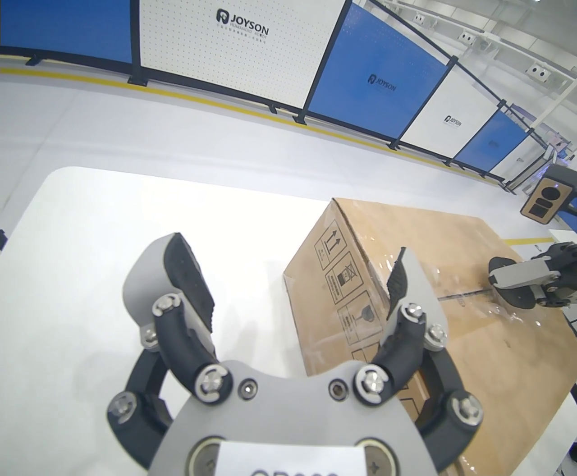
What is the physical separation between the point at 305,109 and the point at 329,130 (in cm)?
38.6

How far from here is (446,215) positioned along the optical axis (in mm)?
292

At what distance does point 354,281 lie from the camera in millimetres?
180

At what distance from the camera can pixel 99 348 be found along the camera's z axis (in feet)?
0.665

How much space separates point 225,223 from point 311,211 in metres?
0.182

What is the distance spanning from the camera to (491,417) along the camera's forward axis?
128 mm

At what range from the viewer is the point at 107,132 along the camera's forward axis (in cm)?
121.3

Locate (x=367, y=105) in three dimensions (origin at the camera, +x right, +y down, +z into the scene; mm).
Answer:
(846, -1538, 2455)

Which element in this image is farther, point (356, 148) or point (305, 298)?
point (356, 148)

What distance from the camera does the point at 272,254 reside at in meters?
0.354

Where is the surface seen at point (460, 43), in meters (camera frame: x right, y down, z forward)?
(2.823, -3.330, 3.276)

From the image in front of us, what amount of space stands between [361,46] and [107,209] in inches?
101.24

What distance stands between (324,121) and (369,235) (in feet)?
9.065

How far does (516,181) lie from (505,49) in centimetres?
256.5

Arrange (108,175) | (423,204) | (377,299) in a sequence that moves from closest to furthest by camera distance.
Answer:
1. (377,299)
2. (108,175)
3. (423,204)

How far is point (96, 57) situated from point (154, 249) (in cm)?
238.5

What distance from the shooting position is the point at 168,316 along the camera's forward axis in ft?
0.225

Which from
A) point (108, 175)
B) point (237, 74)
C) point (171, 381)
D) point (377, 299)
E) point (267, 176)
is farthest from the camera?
point (237, 74)

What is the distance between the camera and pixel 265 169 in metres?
1.568

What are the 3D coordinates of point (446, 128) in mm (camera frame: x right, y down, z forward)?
(2193, -1592, 3006)

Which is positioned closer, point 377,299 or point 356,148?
point 377,299

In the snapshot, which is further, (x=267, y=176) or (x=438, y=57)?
(x=438, y=57)

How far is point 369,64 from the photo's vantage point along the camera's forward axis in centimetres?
209.3
